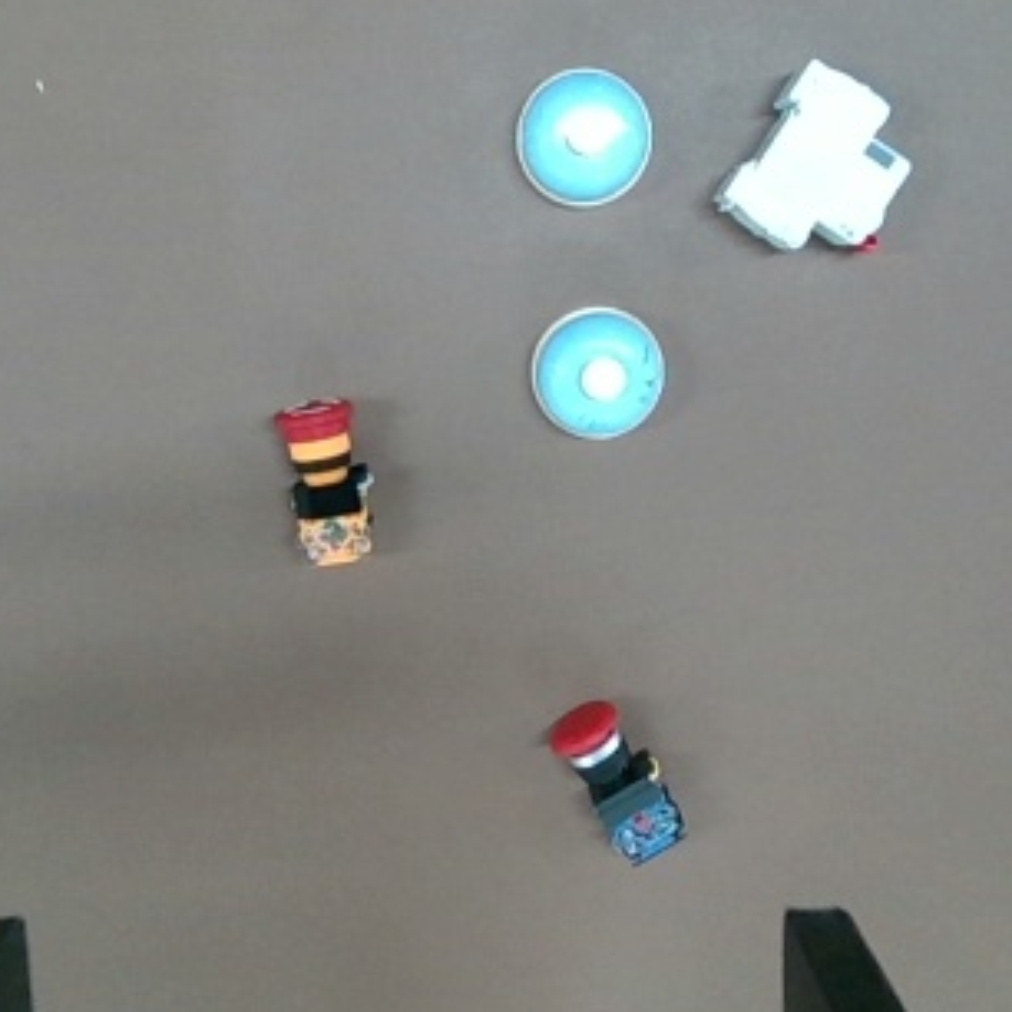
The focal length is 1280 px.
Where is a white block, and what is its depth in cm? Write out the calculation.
Position in the image: (815, 160)
Edges: (776, 246), (875, 94)
Span in the image = sqrt((875 - 776)^2 + (246 - 94)^2) = 181 px
Physical span: about 8.1 cm
Distance from the camera = focal length * physical span / span in the image = 1280 * 8.1 / 181 = 57.3 cm
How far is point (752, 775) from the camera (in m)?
0.667
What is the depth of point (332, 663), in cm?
65.6
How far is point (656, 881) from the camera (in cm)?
67.6
